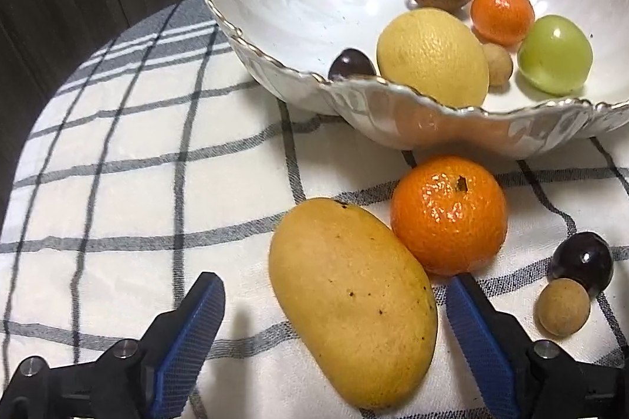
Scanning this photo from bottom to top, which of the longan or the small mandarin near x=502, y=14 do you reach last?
The small mandarin

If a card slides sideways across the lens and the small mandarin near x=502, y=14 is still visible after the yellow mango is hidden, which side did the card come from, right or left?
Left

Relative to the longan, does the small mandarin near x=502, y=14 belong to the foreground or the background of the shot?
The background

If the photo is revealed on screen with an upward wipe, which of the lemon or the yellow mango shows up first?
The yellow mango

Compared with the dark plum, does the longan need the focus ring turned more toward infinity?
No

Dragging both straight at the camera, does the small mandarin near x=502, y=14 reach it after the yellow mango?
Yes

